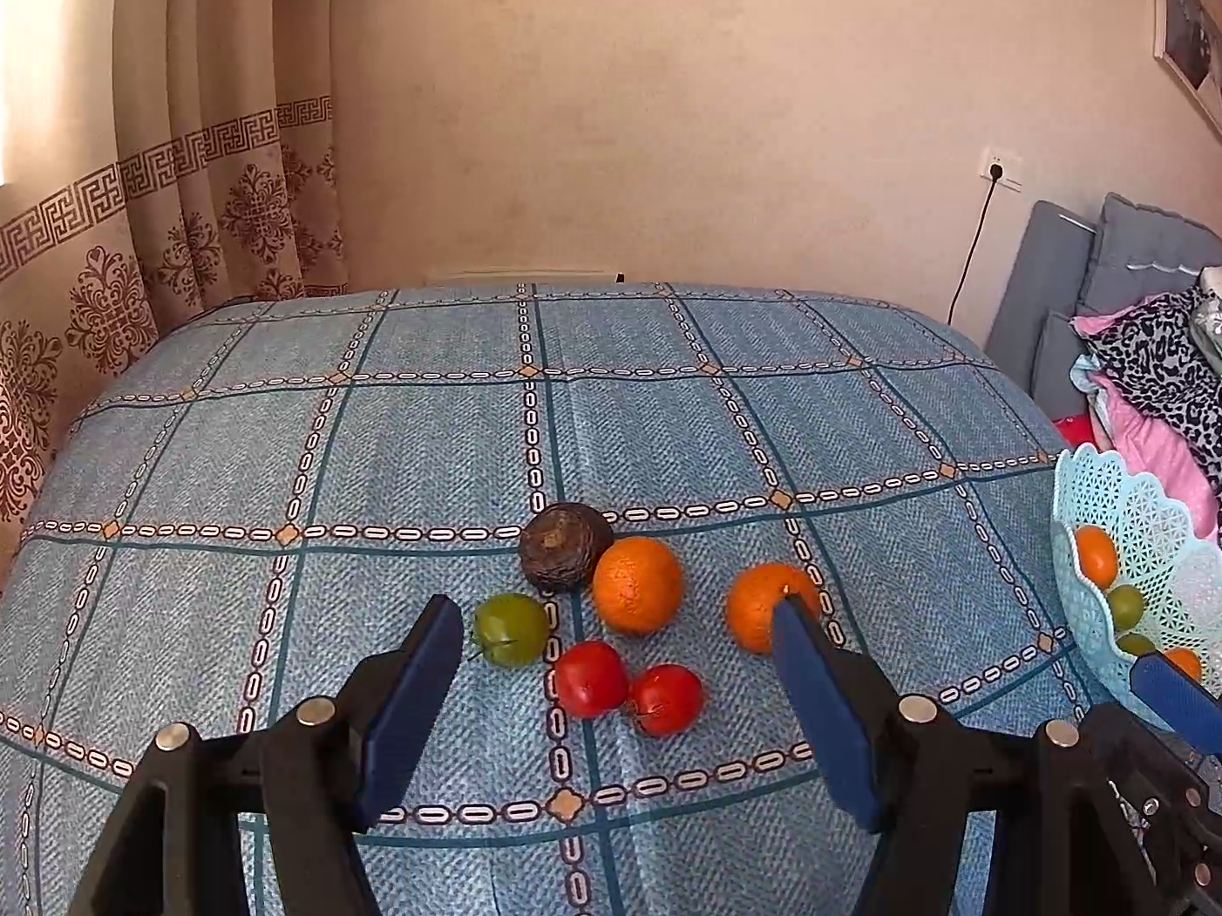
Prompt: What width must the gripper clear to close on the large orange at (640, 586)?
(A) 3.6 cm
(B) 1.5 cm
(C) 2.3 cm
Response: A

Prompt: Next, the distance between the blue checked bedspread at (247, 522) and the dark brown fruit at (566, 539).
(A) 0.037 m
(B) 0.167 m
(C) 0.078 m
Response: B

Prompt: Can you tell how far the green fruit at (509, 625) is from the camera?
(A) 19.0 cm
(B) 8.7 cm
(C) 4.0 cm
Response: A

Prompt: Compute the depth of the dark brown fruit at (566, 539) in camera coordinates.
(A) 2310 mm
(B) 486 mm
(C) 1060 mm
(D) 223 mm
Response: D

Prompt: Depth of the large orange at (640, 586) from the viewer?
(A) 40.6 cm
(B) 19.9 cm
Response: B

